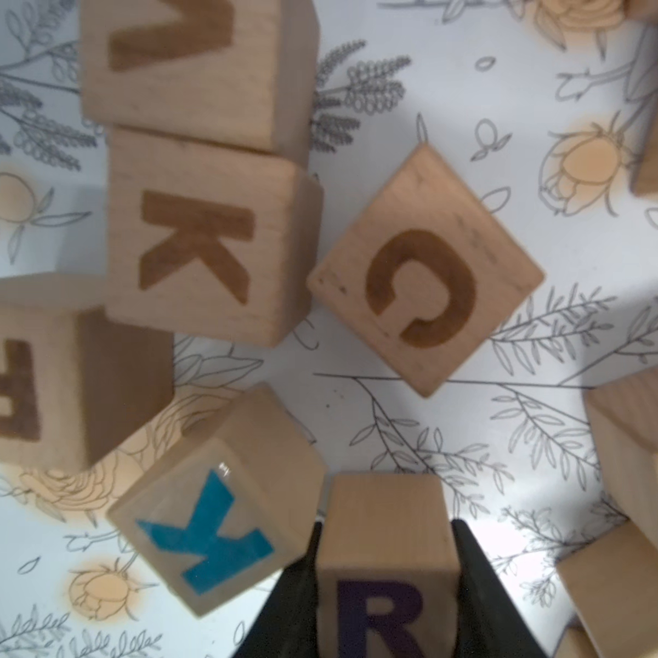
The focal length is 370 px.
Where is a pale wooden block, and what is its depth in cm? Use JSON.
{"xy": [213, 213], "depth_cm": 6.0}
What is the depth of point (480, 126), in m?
0.09
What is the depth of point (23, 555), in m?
0.11
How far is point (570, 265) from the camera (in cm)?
9.2
